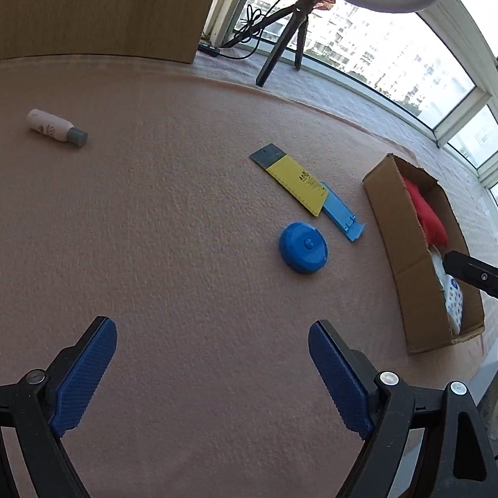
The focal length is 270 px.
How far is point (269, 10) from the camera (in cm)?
34.8
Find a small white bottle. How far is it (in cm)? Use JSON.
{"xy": [51, 125], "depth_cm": 21.0}
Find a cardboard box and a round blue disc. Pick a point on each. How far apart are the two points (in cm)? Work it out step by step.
Cardboard box: pixel (428, 330), depth ≈ 22.1 cm
Round blue disc: pixel (301, 244), depth ≈ 24.1 cm
Difference in the image plane ≈ 18.2 cm
Depth difference = 24.1 - 22.1 = 2.0 cm
Straight-line distance = √(difference in the image plane² + depth difference²) = √(18.2² + 2.0²) = 18.3 cm
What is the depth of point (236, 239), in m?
0.24
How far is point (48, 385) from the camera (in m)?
0.06
